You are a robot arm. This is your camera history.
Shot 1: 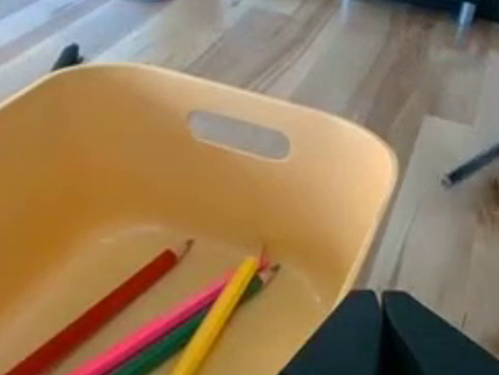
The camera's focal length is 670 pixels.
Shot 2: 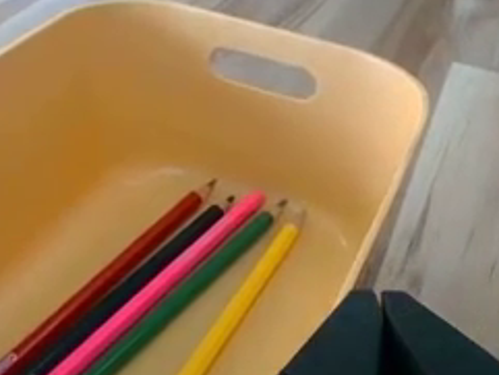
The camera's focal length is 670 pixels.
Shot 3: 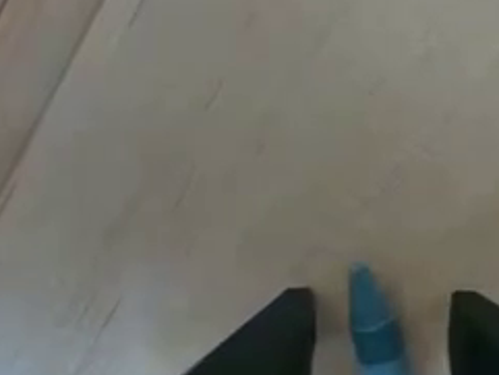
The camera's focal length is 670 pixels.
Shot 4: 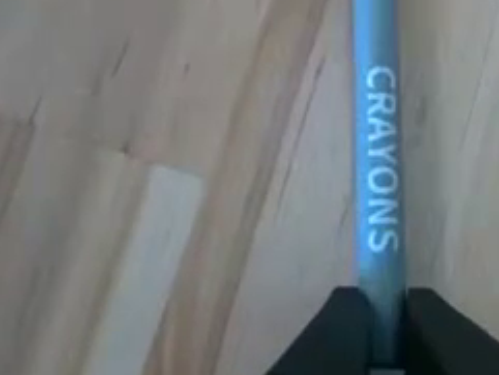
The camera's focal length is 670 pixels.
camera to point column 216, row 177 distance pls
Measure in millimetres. 104
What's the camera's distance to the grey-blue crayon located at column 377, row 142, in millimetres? 98
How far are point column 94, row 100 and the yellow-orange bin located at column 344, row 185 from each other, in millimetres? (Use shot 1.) 108
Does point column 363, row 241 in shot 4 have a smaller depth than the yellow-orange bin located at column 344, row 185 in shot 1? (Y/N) Y
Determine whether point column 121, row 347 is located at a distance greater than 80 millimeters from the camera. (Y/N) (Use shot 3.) Y
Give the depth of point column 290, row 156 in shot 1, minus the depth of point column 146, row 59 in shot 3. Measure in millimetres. 174
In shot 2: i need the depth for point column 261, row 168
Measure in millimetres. 292
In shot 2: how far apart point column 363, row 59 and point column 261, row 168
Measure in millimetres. 70
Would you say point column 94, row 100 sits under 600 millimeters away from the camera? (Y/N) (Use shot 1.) Y
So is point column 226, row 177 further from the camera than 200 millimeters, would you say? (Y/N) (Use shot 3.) N
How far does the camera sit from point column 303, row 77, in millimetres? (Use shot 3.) 98
